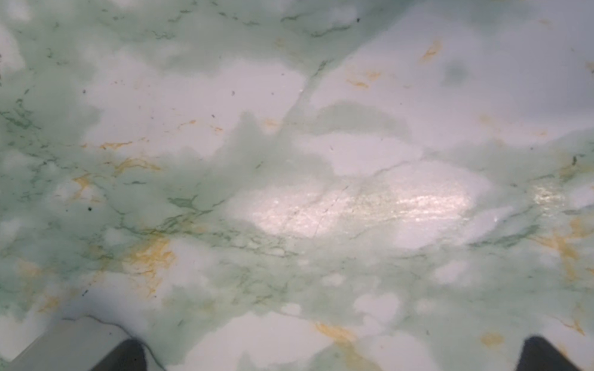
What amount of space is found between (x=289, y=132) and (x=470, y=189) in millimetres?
76

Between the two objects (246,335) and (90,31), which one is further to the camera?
(246,335)

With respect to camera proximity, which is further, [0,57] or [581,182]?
[0,57]

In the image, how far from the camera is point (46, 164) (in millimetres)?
207

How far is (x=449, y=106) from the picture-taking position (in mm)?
147

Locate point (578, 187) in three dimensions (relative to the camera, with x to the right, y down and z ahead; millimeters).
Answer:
(107, 0, 147)

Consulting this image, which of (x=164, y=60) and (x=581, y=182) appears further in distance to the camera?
(x=164, y=60)

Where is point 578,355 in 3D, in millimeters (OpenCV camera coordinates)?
(121, 67, 174)

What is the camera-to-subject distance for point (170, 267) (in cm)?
21.3

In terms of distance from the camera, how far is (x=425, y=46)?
0.14m

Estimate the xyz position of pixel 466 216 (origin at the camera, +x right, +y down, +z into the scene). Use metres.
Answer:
(0.070, 0.011, 0.162)

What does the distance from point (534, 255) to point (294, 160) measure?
0.341 feet

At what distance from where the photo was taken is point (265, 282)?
202 millimetres

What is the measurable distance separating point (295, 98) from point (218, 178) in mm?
52

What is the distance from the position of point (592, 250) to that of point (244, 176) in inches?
5.66

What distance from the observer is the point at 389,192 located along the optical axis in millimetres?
167

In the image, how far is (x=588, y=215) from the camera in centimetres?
15.0

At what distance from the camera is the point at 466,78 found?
0.463ft

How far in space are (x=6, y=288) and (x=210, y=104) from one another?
17.5cm

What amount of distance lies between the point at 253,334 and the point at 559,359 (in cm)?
15.7

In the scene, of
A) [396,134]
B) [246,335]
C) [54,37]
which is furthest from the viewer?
[246,335]

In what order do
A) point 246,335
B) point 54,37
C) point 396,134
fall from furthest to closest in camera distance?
1. point 246,335
2. point 54,37
3. point 396,134

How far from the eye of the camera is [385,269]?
0.596 feet
